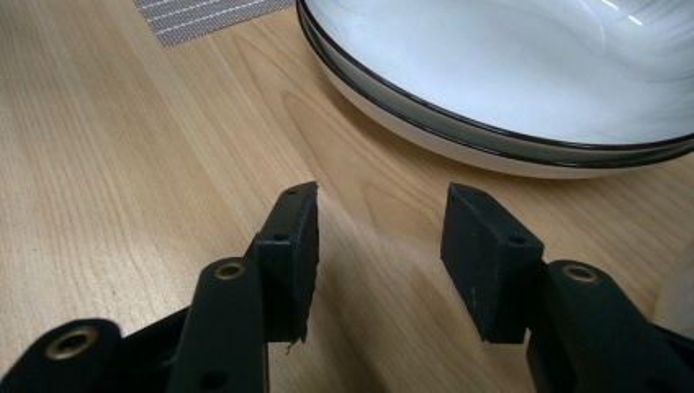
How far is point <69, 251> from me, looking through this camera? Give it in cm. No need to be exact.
Depth: 12 cm.

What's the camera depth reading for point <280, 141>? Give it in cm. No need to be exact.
14 cm from the camera.

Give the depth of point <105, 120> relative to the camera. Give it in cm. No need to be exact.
15 cm, roughly.

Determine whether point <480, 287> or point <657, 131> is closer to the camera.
Point <480, 287> is closest.

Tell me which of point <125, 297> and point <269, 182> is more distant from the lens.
The more distant is point <269, 182>.

